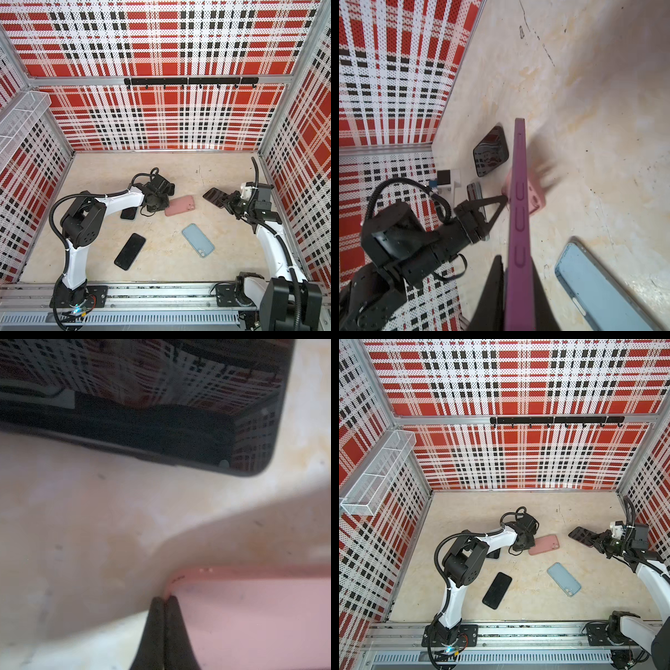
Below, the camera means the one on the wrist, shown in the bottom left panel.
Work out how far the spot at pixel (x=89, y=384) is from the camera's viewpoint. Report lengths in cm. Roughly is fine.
7 cm
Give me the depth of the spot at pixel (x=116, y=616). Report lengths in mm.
96 mm
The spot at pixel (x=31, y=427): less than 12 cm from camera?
yes
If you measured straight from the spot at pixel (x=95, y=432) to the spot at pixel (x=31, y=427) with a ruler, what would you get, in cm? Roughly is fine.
2 cm
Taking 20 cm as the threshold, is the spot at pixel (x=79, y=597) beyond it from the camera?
no
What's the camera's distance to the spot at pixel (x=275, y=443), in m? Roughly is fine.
0.09 m
